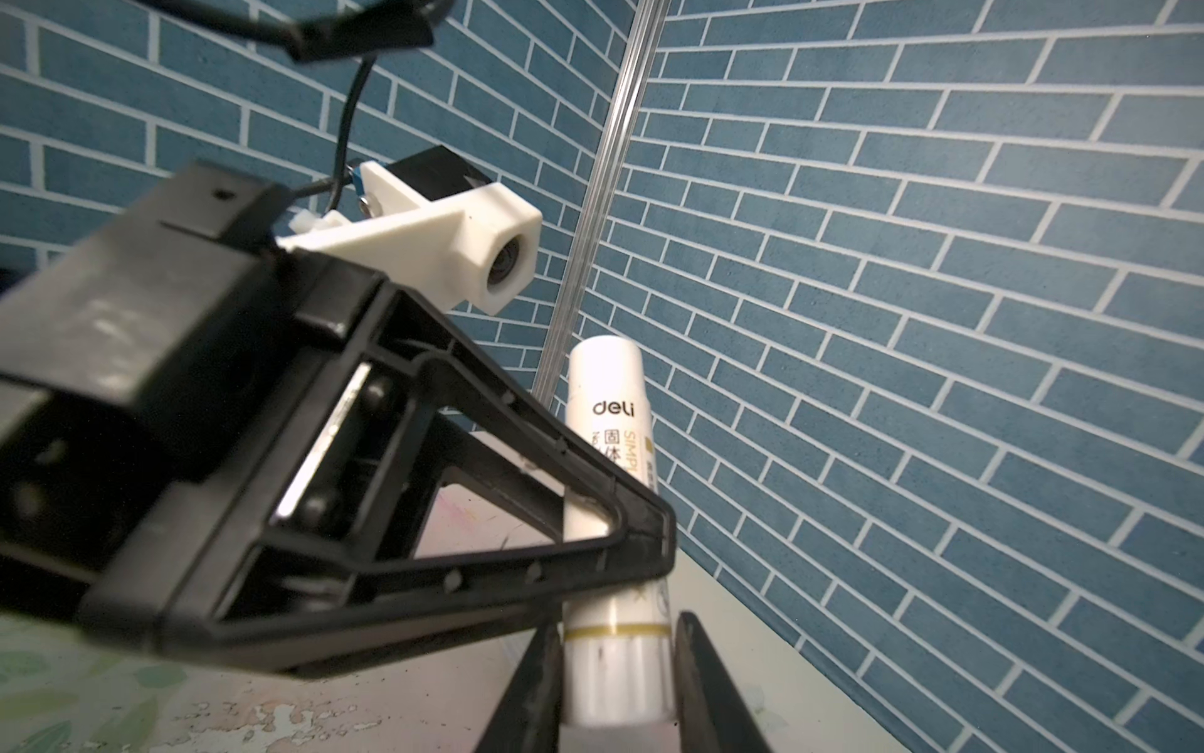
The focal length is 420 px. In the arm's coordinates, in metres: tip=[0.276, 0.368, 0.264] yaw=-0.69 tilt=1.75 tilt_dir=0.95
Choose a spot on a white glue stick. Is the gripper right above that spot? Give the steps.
White glue stick: pixel (616, 625)
Going straight down, the gripper lands at: (607, 637)
Offset right in the image ≈ 0.000 m
Offset up in the image ≈ -0.004 m
Image right, in the arm's axes = (cos(yaw), sin(yaw)) = (cos(-0.69), sin(-0.69)) = (0.771, -0.637)
Image up, in the arm's axes = (-sin(yaw), cos(yaw)) = (0.637, 0.771)
Move = offset right × image right + offset up × image up = 0.000 × (0.771, -0.637) + (-0.004) × (0.637, 0.771) = (-0.003, -0.003) m
Goal = tip + move = (0.276, 0.368) + (-0.003, -0.003) = (0.273, 0.365) m
Length of the move = √((-0.003)² + (-0.003)²) = 0.004 m
Lined up (within 0.02 m)? 0.004 < 0.02, so yes
